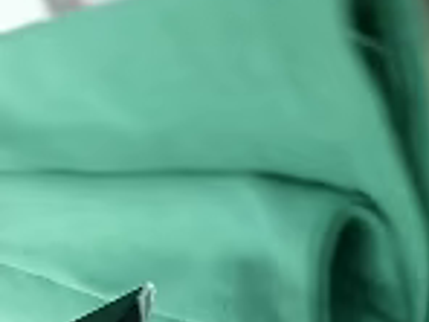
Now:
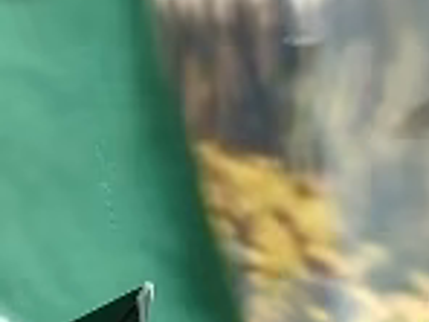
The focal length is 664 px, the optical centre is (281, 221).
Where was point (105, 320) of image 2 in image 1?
on the gripper
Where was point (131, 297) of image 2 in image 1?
on the gripper
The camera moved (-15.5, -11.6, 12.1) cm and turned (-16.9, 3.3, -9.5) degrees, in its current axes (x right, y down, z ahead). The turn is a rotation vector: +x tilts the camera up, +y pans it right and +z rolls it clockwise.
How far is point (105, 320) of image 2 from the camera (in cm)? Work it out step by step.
In image 1: it moves with the camera, so can't triangulate
Depth ≈ 17.0 cm
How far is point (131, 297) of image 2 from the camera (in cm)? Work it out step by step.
In image 1: it moves with the camera, so can't triangulate
Depth ≈ 18.9 cm
